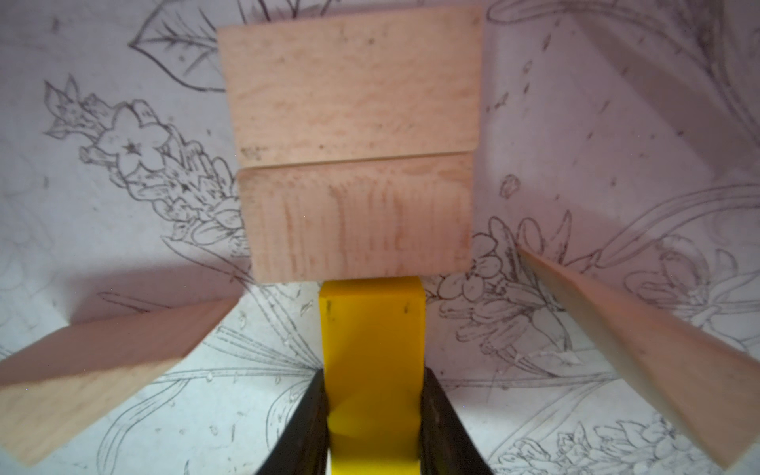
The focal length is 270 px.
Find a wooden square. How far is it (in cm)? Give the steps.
Pixel: (362, 86)
Opposite edges: (227, 96), (479, 77)
Apparent span = sqrt((479 - 227)^2 + (96 - 77)^2) = 253 px
True span: about 5.9 cm
Distance from the camera = focal length * true span / apparent span = 270 * 5.9 / 253 = 6.3 cm
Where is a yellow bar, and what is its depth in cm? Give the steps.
Pixel: (370, 310)
Opposite edges: (324, 376), (422, 376)
Apparent span = 422 - 324 = 98 px
True span: about 2.9 cm
Distance from the camera = focal length * true span / apparent span = 270 * 2.9 / 98 = 8.0 cm
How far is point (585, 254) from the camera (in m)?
0.085
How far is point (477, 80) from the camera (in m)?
0.061
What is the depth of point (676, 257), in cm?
8.5
